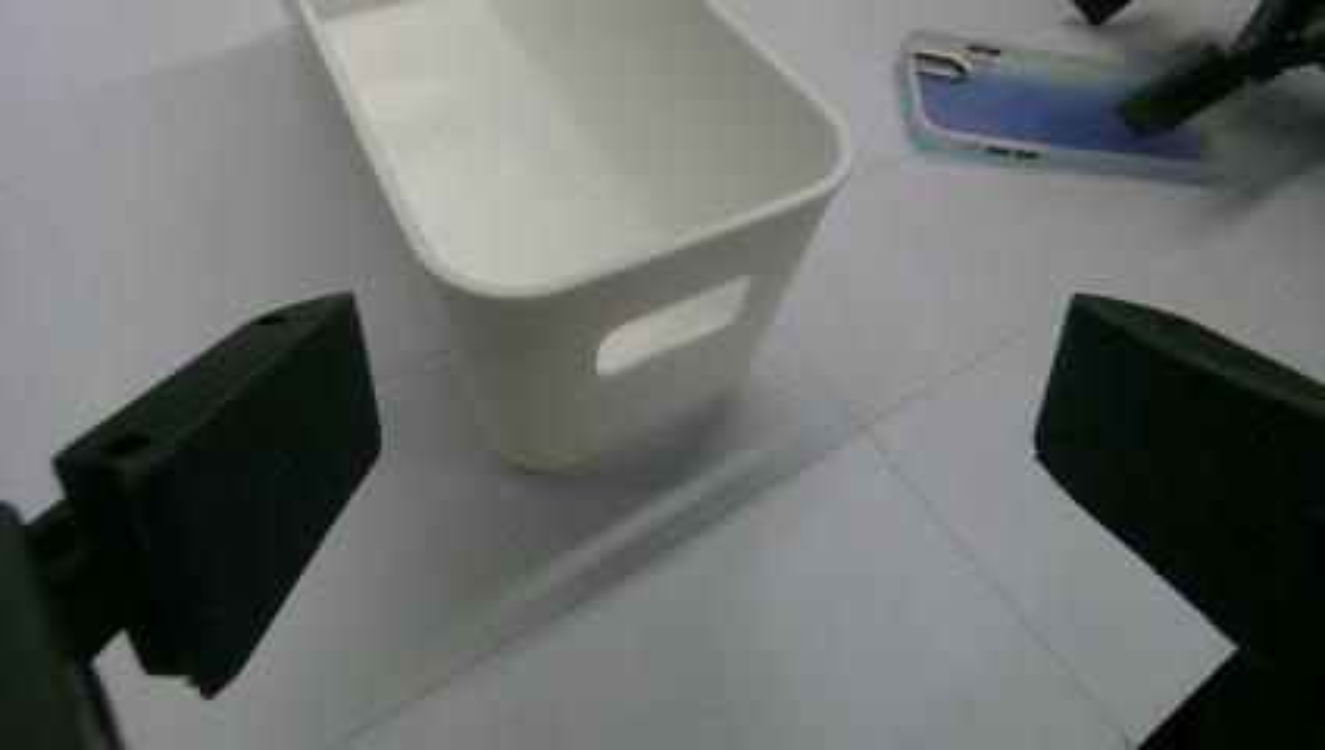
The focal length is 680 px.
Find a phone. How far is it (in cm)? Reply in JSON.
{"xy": [1004, 101], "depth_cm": 31.9}
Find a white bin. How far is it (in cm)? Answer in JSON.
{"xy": [610, 157], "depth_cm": 26.7}
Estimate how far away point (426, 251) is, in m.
0.124
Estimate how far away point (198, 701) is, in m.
0.164
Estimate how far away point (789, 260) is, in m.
0.160
